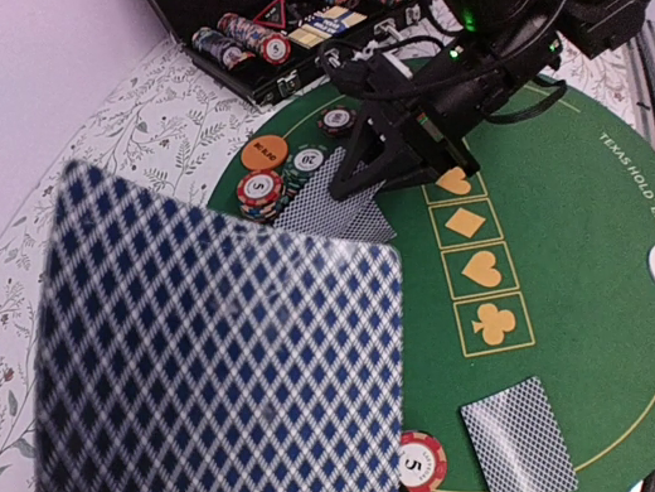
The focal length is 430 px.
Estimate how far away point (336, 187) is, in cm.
31.3
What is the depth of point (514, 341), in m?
0.274
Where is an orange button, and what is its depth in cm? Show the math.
Location: (266, 152)
Edges: (241, 154), (288, 151)
Size in the image = sqrt((288 - 241)^2 + (154 - 151)^2) = 47 px
Real size: about 4.8 cm
Depth = focal length * real size / size in the image = 430 * 4.8 / 47 = 43.9 cm
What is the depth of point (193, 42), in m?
0.534
